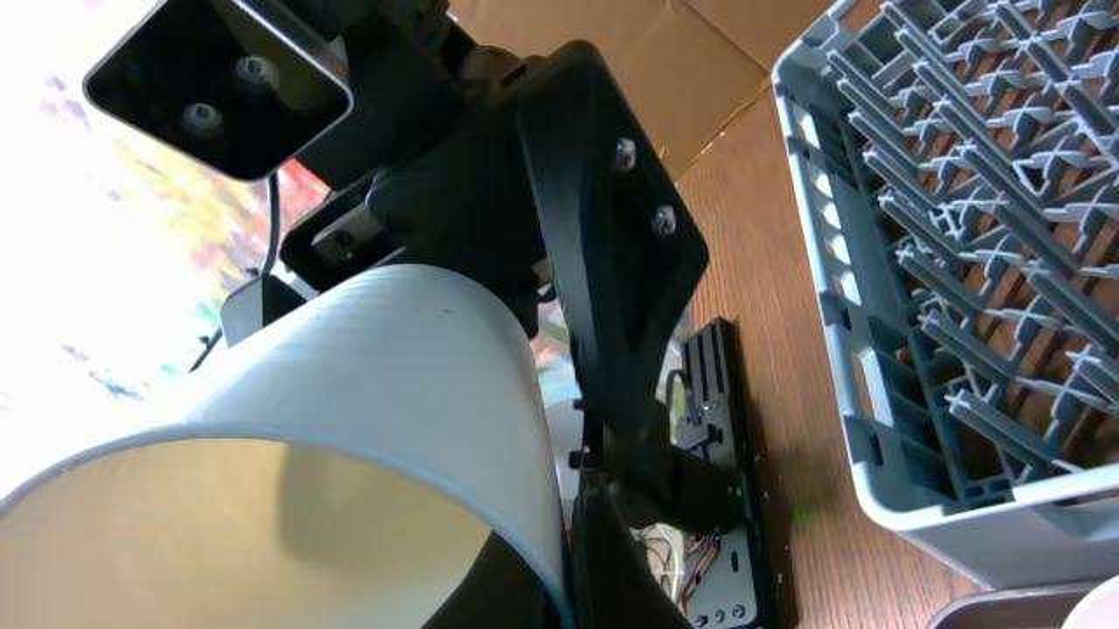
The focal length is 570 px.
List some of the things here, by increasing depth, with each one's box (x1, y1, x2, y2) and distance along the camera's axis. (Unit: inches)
1. white round object: [0, 266, 570, 629]; 3.4 in
2. gray plastic dish rack: [775, 0, 1119, 589]; 17.4 in
3. cardboard box: [451, 0, 831, 178]; 29.7 in

